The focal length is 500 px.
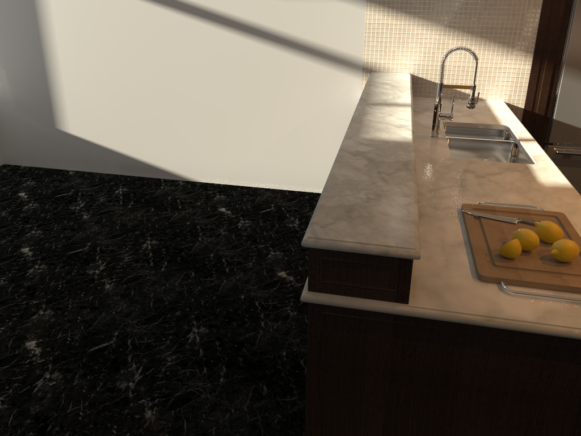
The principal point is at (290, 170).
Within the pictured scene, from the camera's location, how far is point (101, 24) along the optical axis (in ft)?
14.3

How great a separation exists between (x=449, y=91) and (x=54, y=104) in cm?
358

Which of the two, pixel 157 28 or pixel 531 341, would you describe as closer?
pixel 531 341

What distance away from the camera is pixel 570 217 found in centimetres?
197

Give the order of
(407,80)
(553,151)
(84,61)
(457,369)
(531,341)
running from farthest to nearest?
(84,61) > (553,151) > (407,80) > (457,369) > (531,341)

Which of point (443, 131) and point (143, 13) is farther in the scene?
point (143, 13)

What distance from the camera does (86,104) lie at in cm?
467

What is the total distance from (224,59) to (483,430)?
3407 millimetres

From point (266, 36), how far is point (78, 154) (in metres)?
2.23

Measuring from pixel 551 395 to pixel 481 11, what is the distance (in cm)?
296

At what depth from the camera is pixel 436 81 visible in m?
3.93

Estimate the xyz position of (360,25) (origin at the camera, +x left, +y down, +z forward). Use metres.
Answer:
(-0.54, -1.13, 3.91)

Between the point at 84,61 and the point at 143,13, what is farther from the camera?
the point at 84,61

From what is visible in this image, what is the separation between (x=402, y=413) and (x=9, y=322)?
2231 millimetres

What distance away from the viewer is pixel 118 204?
166 inches

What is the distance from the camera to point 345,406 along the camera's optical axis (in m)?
1.63

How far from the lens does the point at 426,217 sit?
1958 millimetres

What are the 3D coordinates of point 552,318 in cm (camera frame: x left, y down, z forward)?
(-72, 41, 137)

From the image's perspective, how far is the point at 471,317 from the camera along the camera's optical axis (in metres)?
1.38

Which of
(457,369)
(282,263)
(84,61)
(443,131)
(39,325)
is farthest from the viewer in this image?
(84,61)

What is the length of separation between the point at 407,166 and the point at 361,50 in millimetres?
2221

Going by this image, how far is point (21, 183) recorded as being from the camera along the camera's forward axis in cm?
464

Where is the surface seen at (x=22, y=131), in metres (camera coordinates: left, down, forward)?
(2.64, -0.38, 4.93)
